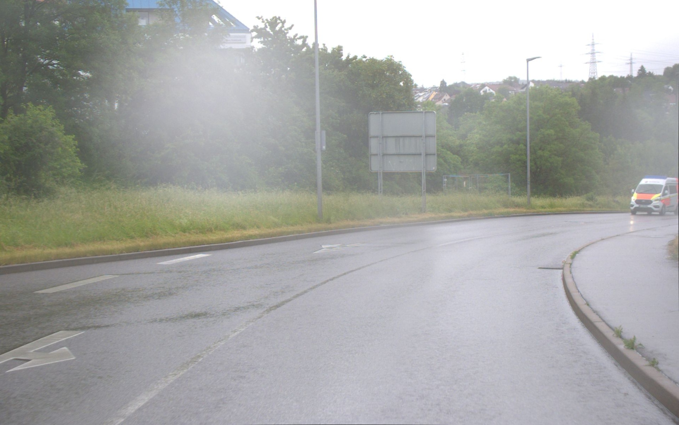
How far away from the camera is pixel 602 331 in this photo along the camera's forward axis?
13178 millimetres

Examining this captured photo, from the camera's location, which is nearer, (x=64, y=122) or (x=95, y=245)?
(x=95, y=245)

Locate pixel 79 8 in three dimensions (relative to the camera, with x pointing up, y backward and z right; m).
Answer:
(8.04, -49.17, -10.45)

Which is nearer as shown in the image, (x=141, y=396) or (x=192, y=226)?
(x=141, y=396)

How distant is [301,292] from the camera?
17.2 m

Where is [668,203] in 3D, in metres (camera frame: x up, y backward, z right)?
(0.28, -72.97, 19.94)

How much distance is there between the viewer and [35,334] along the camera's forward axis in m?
12.0

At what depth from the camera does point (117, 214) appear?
27.1m

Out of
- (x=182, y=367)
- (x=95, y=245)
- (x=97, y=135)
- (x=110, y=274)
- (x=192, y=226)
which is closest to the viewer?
(x=182, y=367)

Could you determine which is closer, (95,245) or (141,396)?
(141,396)

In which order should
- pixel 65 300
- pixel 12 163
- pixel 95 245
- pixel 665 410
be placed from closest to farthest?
pixel 665 410 < pixel 65 300 < pixel 95 245 < pixel 12 163

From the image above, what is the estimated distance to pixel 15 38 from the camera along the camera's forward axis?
52.6m

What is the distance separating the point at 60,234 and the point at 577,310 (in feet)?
37.3

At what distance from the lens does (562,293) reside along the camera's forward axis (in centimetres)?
1863

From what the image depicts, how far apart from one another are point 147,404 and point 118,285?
31.2 feet

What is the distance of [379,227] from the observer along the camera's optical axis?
3955 cm

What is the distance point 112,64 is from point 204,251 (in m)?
25.5

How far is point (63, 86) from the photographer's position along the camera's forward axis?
165ft

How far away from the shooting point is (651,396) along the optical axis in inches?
363

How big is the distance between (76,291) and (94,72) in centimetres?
3366

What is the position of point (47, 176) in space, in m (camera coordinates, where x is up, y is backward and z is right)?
(0.96, -37.37, -8.94)

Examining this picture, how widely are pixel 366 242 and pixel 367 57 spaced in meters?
47.9

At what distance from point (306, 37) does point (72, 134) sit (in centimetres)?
3066
